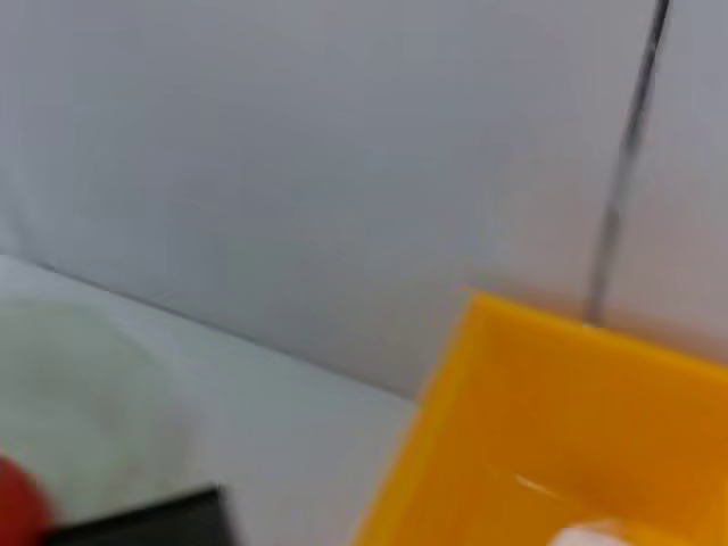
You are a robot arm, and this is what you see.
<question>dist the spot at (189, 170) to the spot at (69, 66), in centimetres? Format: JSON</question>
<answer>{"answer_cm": 7.9}</answer>
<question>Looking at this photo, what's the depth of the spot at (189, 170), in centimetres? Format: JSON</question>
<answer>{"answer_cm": 37.9}</answer>
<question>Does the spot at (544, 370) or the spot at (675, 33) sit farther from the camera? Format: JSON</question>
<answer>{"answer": "spot at (544, 370)"}</answer>
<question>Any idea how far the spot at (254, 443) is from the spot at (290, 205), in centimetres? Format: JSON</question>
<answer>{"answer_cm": 14.5}</answer>
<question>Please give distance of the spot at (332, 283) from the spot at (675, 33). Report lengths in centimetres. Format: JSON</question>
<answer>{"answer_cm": 22.0}</answer>
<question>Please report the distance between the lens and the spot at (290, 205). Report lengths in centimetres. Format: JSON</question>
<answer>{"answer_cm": 36.7}</answer>
